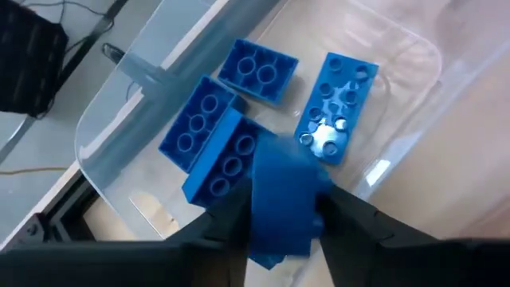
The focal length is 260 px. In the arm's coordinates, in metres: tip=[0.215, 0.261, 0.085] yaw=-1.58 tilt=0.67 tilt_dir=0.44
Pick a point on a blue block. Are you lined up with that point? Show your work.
Blue block: at (280, 200)
Going straight down, the gripper lands at: (281, 190)
Error right in the picture ≈ 0.006 m
Error up in the picture ≈ -0.005 m
Picture right, in the arm's axes = (cos(yaw), sin(yaw)) = (cos(-1.58), sin(-1.58)) = (-0.009, -1.000)
Picture up, in the arm's axes = (-sin(yaw), cos(yaw)) = (1.000, -0.009)
Move = error right · picture right + error up · picture up = 0.006 · (-0.009, -1.000) + (-0.005) · (1.000, -0.009) = (-0.005, -0.006) m
Target = tip + move = (0.215, 0.261) + (-0.005, -0.006) = (0.210, 0.255) m
Distance to move = √((-0.005)² + (-0.006)²) = 0.008 m
Lined up (within 0.02 m)? 0.008 < 0.02, so yes
